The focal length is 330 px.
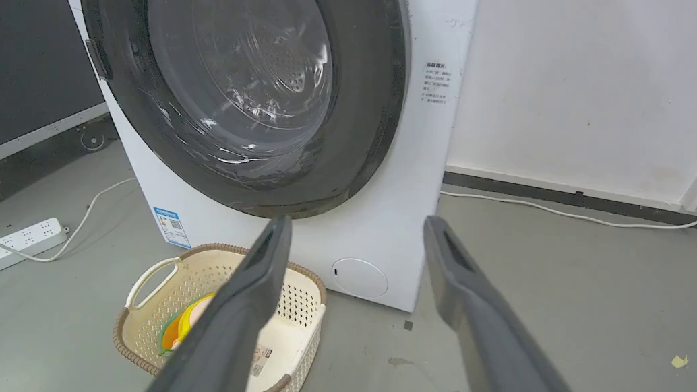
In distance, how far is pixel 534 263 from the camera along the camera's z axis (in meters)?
0.789

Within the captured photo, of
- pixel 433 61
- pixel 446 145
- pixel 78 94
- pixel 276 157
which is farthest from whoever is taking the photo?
pixel 78 94

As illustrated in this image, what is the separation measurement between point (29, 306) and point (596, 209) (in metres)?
1.441

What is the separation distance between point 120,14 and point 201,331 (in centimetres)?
57.7

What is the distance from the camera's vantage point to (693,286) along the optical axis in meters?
0.717

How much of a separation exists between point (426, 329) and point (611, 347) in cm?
35.1

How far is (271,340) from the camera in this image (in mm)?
616

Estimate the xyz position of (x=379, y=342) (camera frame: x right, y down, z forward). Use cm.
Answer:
(5.8, 28.0, 62.6)

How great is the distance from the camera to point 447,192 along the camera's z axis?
40.44 inches

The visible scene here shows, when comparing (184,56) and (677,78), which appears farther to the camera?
(677,78)

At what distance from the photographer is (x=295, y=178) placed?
1.634ft

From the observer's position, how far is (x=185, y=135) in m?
0.550

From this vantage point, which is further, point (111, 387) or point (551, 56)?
point (551, 56)

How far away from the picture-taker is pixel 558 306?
2.258 ft

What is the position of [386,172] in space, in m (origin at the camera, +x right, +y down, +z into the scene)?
(0.054, -0.034, 0.479)

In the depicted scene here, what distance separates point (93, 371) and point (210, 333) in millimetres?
721

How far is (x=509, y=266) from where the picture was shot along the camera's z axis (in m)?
0.783

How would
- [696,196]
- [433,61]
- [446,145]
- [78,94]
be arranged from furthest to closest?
1. [78,94]
2. [696,196]
3. [446,145]
4. [433,61]

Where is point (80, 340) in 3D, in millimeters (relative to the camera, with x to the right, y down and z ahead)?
(-522, 281, 620)

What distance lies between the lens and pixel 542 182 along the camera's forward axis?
3.128 ft

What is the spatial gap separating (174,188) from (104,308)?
0.306 m

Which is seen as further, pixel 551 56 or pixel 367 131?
pixel 551 56

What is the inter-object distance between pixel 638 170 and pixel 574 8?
45.3 cm
